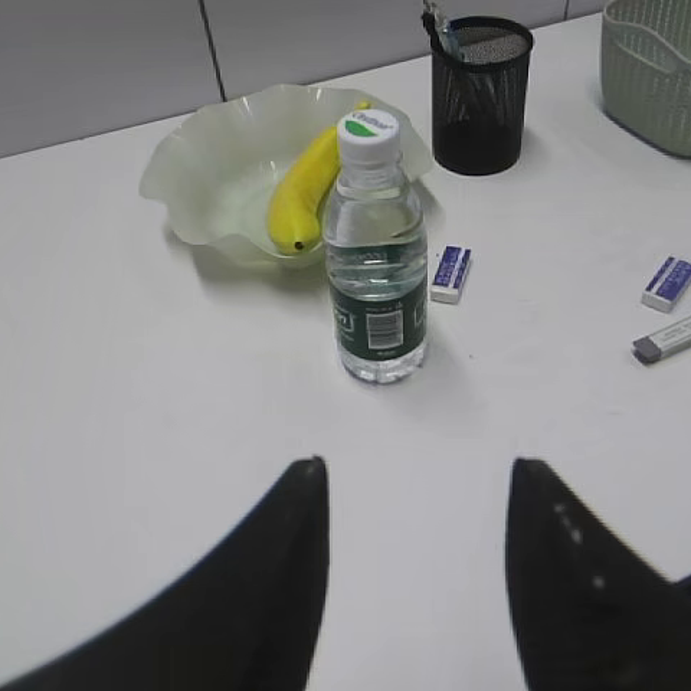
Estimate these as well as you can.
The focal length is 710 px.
Query: From the camera, which is not to the left of the other, the bottle at <373, 216> or the blue-and-white eraser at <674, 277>?
Result: the blue-and-white eraser
Query: Suppose someone at the camera is told the bottle at <373, 216> is rightward of the blue-and-white eraser. Were they told the truth?
Result: no
